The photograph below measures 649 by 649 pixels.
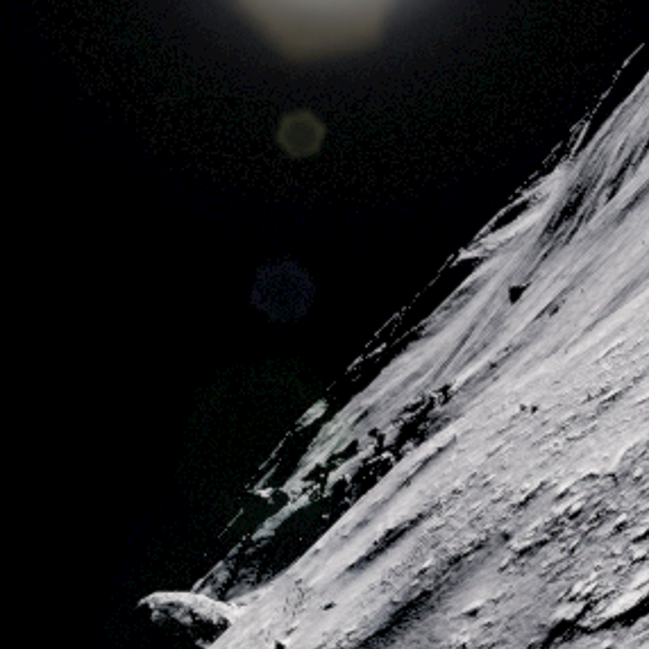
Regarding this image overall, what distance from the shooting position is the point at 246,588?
39.4 m

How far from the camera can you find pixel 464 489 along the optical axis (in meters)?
3.48

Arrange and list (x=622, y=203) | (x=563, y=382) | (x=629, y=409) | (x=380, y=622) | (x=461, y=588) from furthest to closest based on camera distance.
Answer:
(x=622, y=203) > (x=563, y=382) > (x=380, y=622) > (x=629, y=409) > (x=461, y=588)

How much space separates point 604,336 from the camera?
416cm

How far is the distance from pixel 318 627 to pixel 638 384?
174 centimetres

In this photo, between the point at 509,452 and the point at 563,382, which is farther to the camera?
the point at 563,382

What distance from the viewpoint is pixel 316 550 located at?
5304mm

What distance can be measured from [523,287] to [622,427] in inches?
2835

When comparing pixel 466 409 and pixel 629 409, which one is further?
pixel 466 409

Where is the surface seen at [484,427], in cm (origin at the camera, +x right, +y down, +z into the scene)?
(91, 55, 438)

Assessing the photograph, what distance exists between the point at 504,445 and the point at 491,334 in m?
57.7

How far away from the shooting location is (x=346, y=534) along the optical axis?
4915 millimetres

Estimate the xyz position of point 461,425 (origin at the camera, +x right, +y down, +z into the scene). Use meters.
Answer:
(0.91, 0.63, 5.07)

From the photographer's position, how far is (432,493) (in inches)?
155

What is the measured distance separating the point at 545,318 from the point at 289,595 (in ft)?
123

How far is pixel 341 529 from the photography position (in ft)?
17.1

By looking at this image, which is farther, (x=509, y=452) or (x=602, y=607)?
(x=509, y=452)

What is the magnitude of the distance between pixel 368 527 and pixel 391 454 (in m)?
36.6

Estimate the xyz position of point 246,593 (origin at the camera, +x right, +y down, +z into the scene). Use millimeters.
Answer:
(-3942, 12916, 38710)

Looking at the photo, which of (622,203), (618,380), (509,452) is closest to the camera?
(618,380)

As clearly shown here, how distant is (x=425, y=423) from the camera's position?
1621 inches

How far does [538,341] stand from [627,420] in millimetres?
33963

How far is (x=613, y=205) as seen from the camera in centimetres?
5083
